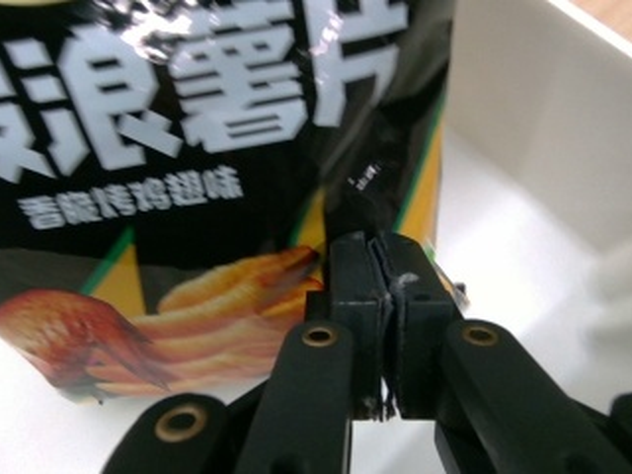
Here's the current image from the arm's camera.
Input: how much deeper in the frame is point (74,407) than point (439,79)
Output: roughly 9.5 centimetres
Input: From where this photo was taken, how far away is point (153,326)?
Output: roughly 9.5 centimetres
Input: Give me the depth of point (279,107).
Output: roughly 7.1 centimetres
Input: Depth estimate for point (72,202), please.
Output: roughly 7.3 centimetres
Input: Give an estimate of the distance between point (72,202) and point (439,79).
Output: roughly 6.7 centimetres
